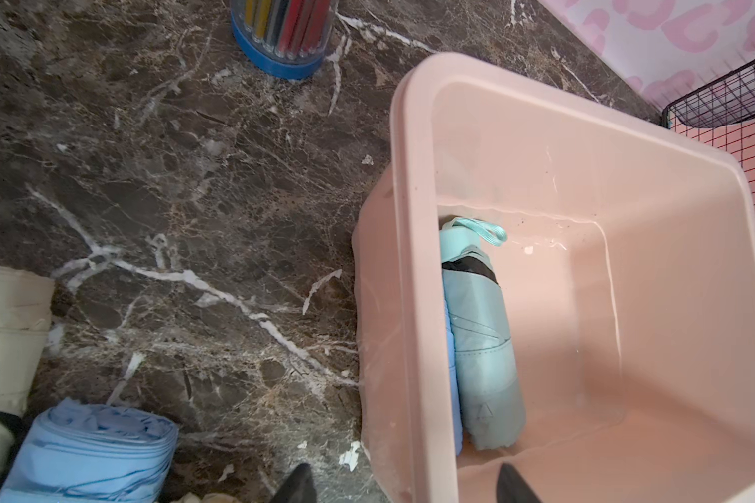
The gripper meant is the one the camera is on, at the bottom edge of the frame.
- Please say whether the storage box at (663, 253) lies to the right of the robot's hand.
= Yes.
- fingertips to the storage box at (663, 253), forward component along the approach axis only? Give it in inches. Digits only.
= 8.1
